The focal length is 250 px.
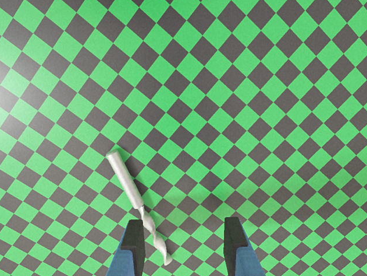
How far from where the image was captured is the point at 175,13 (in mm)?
99

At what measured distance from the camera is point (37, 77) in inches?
4.05

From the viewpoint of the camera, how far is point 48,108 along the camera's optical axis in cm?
10.7

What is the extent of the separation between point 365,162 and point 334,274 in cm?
7.0

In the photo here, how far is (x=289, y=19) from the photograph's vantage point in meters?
0.102

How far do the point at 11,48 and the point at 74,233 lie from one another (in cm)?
8.9

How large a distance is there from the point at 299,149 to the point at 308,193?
0.084ft

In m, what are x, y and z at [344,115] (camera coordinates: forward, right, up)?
(0.116, 0.075, 0.011)

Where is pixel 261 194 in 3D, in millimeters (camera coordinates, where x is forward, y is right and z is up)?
(126, 39, -29)

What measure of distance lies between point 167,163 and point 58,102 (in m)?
0.055

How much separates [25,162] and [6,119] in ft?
0.067

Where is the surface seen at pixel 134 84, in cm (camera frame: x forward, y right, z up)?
(10.6, -2.1, 2.3)

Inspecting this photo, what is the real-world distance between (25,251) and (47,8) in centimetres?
11.6

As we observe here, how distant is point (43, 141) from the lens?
0.111 meters

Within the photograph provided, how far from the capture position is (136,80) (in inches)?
4.16

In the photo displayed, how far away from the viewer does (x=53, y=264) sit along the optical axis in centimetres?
13.2

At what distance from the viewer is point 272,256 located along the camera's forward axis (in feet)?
0.456

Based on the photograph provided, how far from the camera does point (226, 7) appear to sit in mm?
99
